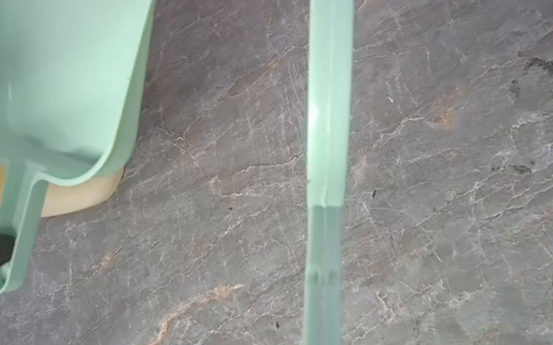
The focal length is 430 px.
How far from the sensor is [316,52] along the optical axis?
9.8 centimetres

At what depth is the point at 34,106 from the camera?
34.1 cm

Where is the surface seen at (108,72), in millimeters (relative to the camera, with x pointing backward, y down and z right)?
(-307, -65, -113)

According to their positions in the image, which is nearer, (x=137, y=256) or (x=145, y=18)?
(x=145, y=18)

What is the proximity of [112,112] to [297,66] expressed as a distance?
0.180 metres

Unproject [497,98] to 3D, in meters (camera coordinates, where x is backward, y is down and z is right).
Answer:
(-0.305, -0.051, 0.165)

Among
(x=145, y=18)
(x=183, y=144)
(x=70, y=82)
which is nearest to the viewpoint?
(x=145, y=18)

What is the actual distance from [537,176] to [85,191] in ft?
1.425

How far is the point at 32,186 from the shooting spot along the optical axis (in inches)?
12.01

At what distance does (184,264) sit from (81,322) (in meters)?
0.155

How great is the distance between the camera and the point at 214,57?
1.559 feet

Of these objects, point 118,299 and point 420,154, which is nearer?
point 420,154

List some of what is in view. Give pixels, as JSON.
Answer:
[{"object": "brush", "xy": [330, 61]}]

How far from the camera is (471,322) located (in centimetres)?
28.5

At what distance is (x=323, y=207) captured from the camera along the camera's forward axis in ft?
0.307

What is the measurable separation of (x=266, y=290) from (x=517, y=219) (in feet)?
0.684

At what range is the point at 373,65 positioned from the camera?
1.204ft

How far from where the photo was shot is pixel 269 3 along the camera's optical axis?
44.9 centimetres
